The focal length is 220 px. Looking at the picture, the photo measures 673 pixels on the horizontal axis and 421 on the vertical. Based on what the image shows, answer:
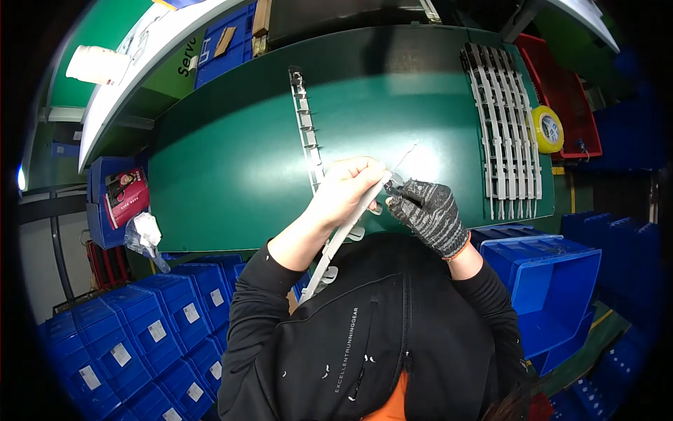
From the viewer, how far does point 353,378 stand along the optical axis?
15.4cm

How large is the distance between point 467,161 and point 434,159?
89 millimetres

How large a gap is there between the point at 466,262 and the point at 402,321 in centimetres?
12.9

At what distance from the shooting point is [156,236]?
0.63 m

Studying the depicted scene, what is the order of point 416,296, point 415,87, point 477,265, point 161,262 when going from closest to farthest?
point 416,296 < point 477,265 < point 415,87 < point 161,262

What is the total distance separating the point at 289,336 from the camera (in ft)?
0.71

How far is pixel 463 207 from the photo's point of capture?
0.48 metres

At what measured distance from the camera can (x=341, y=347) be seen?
185 mm

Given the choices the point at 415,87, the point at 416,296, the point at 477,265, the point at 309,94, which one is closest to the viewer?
the point at 416,296

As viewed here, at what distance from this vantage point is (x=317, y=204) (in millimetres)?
261

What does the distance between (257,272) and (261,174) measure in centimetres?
32.3

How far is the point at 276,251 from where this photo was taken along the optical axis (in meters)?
0.29

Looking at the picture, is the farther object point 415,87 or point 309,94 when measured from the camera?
point 309,94

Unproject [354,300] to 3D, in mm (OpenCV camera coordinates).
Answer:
(8, 99, 236)

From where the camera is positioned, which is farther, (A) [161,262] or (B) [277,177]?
(A) [161,262]

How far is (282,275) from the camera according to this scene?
309 mm

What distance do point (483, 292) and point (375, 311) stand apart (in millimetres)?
190

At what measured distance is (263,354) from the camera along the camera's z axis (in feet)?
0.59

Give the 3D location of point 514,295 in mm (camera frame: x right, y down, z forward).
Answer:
(491, 235, 460)

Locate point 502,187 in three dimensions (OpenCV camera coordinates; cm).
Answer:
(35.7, -6.5, 40.3)

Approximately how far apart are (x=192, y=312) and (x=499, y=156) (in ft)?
5.06

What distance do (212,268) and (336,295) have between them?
1.34 metres

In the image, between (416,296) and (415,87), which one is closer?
(416,296)
